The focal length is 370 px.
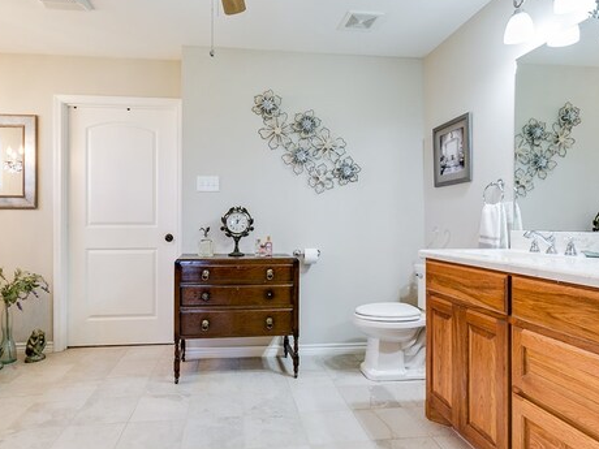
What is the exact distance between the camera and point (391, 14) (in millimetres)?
2414

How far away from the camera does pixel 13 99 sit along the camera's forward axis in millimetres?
2771

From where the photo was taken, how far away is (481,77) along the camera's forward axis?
2389mm

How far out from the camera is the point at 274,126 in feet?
9.37

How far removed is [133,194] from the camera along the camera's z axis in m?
3.00

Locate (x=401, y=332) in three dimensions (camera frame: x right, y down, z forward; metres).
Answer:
(0.65, 0.69, 2.43)

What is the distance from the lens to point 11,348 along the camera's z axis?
8.56ft

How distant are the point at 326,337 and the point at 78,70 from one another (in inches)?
117

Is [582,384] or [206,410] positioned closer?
[582,384]

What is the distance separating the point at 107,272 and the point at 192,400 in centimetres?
144

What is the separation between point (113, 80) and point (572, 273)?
3244 mm

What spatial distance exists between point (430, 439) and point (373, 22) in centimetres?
248

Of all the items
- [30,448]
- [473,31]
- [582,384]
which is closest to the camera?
[582,384]

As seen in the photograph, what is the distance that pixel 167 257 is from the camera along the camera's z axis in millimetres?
3054

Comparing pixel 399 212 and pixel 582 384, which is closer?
pixel 582 384

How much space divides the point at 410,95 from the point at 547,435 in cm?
253

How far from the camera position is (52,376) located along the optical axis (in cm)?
240

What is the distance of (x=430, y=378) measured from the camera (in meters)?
1.95

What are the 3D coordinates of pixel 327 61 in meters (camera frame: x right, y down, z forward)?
(0.21, -1.31, 2.95)

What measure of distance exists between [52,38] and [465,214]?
127 inches

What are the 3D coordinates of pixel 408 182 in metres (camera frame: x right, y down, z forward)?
(0.89, -0.35, 3.11)

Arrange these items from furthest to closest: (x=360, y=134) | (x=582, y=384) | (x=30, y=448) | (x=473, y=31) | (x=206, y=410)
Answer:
(x=360, y=134) > (x=473, y=31) > (x=206, y=410) > (x=30, y=448) > (x=582, y=384)

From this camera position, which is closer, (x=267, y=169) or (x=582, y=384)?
(x=582, y=384)
